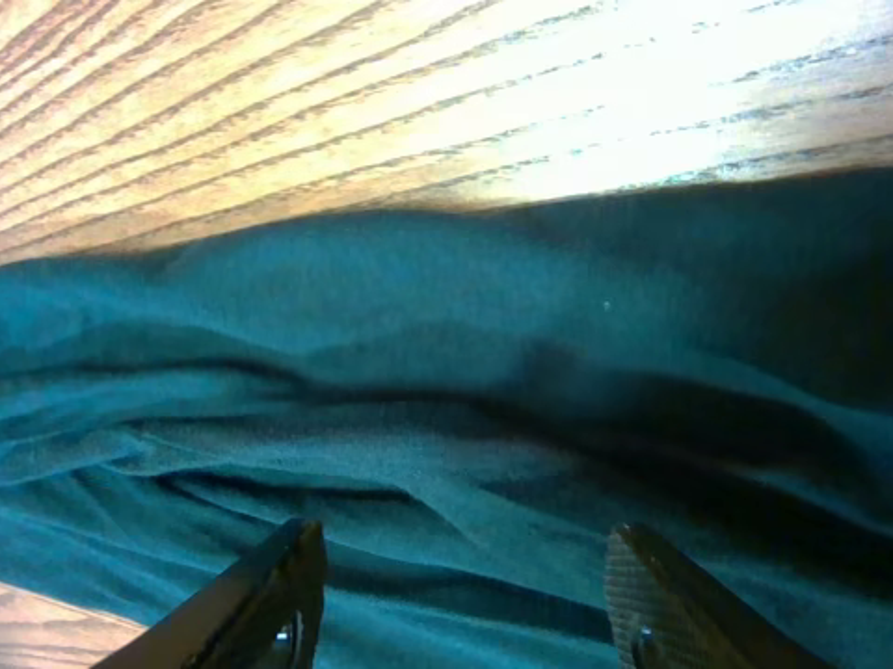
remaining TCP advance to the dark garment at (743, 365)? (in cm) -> 4.0
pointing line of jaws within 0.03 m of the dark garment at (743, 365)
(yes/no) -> No.
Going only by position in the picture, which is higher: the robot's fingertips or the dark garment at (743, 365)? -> The dark garment at (743, 365).
